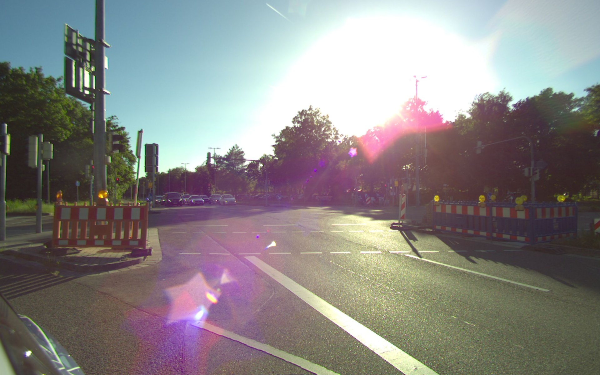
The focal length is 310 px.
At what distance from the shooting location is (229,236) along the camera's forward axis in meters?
10.4

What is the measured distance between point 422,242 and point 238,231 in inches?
250

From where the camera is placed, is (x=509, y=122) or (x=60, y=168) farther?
(x=509, y=122)

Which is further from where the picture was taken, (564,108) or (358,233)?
(564,108)

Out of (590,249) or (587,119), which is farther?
(587,119)

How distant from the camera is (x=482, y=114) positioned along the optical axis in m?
51.6

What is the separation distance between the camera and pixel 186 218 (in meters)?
18.0

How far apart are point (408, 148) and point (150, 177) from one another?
3825 centimetres

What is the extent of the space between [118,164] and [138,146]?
44.1 m

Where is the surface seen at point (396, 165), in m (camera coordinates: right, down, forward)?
(16.88, -3.45, 52.28)

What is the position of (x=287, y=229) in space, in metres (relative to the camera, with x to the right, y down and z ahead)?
(-0.30, 1.65, 12.34)

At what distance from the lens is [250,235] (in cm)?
1068

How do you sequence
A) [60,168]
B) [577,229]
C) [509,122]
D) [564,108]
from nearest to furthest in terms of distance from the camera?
1. [577,229]
2. [60,168]
3. [564,108]
4. [509,122]

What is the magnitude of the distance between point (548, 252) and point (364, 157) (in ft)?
149

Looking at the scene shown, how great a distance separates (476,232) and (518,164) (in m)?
48.2

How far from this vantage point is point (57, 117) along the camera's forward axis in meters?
39.0

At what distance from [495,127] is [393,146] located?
48.3ft

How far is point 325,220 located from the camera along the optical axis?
54.0 ft

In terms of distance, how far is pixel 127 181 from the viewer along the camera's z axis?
53.4 m

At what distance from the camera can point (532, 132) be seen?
47.5 meters

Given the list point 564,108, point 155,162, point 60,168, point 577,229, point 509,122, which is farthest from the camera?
point 509,122

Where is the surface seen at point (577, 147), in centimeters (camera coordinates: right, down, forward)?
(4346, -590, 4807)

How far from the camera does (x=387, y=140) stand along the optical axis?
57.6 meters
